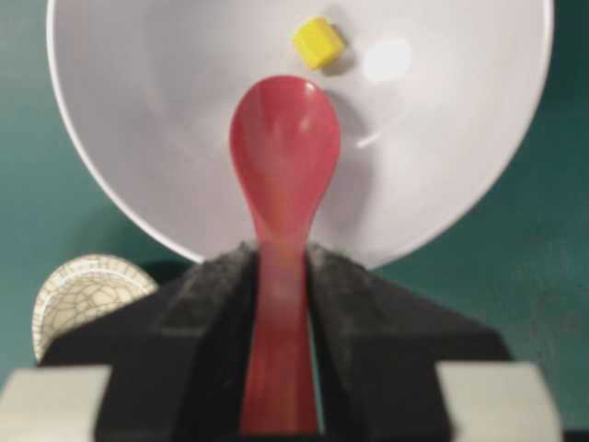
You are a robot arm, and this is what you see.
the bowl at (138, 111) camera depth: 21 cm
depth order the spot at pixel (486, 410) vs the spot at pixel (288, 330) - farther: the spot at pixel (288, 330)
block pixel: (318, 43)
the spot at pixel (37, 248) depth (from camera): 27 cm
